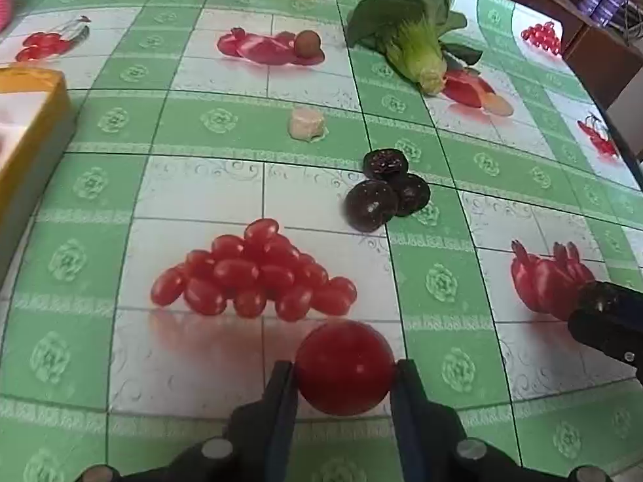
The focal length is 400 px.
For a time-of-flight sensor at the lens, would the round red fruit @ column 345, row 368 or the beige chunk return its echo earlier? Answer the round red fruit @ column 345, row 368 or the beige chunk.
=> the round red fruit
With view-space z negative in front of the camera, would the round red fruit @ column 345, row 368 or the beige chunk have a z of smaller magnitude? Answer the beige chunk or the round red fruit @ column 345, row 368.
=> the round red fruit
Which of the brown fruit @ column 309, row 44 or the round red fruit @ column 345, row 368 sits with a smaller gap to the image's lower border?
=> the round red fruit
